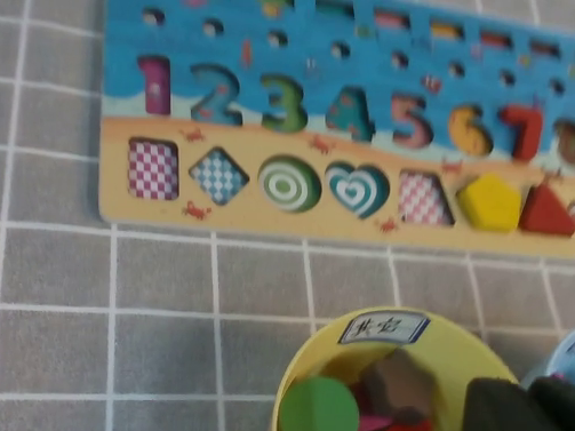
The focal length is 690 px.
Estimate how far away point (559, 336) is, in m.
0.366
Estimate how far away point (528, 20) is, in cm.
46.5
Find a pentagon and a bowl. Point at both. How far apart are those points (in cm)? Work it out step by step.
Pentagon: pixel (489, 201), depth ~ 37.8 cm
Bowl: pixel (292, 367), depth ~ 26.3 cm
Difference across the image ~ 13.5 cm
Depth difference = 37.8 - 26.3 = 11.5 cm
Distance = sqrt(difference across the image**2 + depth difference**2) = sqrt(13.5**2 + 11.5**2) = 17.7 cm
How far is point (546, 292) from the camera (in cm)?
37.5
